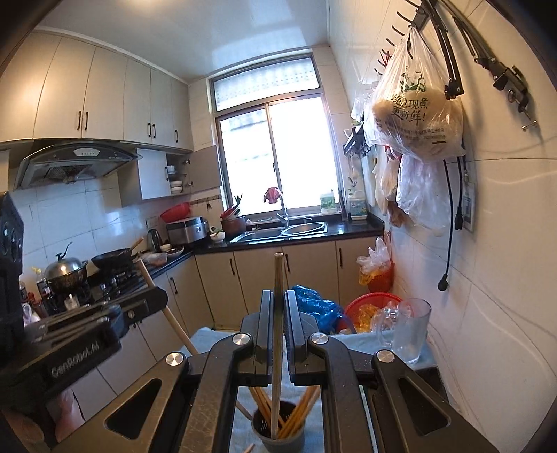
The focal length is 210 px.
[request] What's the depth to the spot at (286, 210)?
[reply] It's roughly 2.04 m from the lens.
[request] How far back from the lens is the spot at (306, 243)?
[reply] The depth is 1.43 m.
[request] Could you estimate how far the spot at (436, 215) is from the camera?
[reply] 0.48 m from the camera.
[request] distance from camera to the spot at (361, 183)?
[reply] Approximately 1.60 m.
